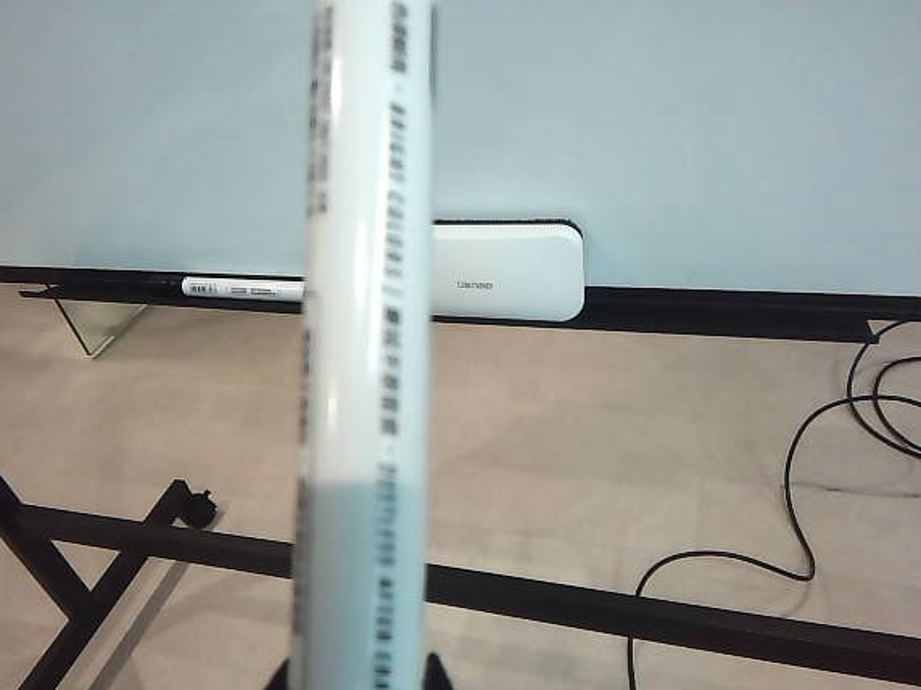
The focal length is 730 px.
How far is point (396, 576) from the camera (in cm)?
8.1
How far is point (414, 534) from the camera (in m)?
0.083
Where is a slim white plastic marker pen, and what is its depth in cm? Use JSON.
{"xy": [358, 610], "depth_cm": 7.9}
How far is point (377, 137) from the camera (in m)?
0.083
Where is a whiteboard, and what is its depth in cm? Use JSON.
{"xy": [723, 143], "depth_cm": 37.9}
